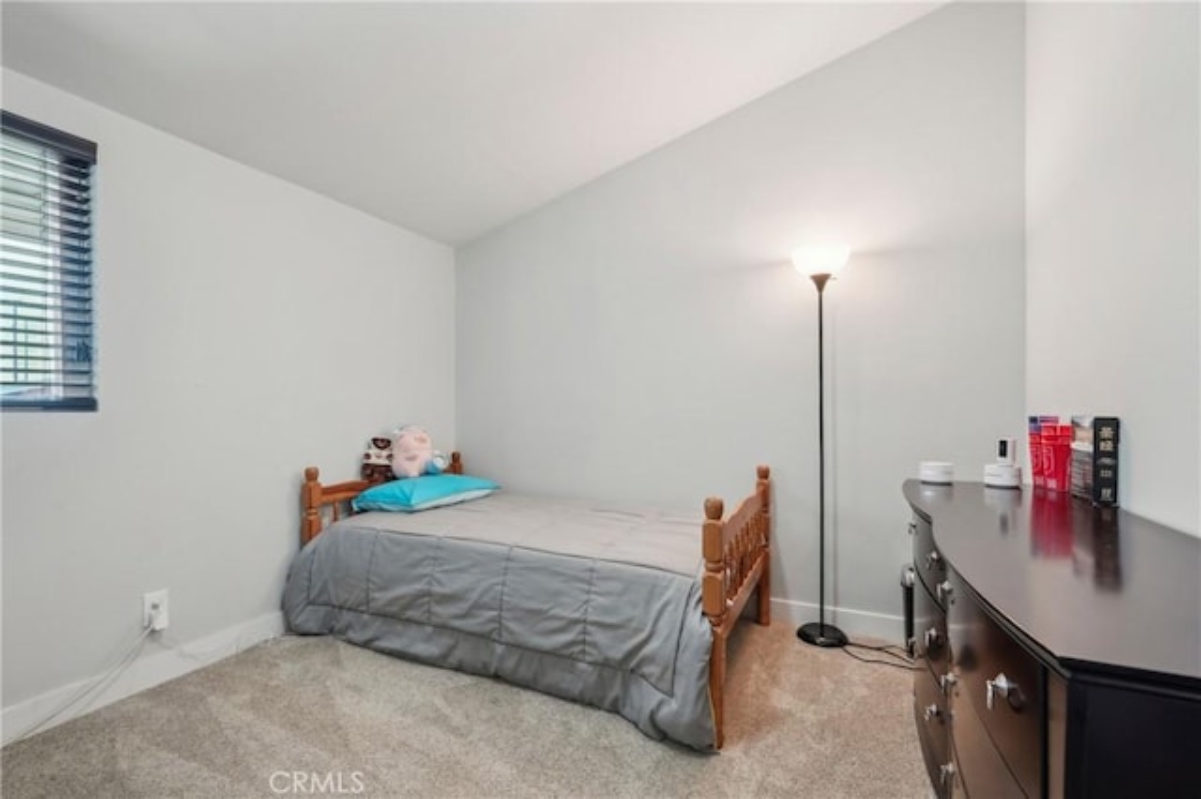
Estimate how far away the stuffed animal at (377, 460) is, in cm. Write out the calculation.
Endpoints: (376, 436), (376, 483)
Real size ≈ 24.8 cm
Size in pixels = 483 − 436 = 47 px
Focal length ≈ 560 px
Distance = focal length × real size / size in pixels = 560 × 24.8 / 47 = 295.5 cm
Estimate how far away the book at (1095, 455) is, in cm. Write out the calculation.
Endpoints: (1095, 416), (1094, 503)
Real size ≈ 23.5 cm
Size in pixels = √((1095 − 1094)² + (503 − 416)²) = 87 px
Distance = focal length × real size / size in pixels = 560 × 23.5 / 87 = 151.3 cm
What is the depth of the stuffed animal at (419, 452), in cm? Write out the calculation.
Endpoints: (391, 459), (448, 459)
Real size ≈ 30.6 cm
Size in pixels = 448 − 391 = 57 px
Distance = focal length × real size / size in pixels = 560 × 30.6 / 57 = 300.6 cm
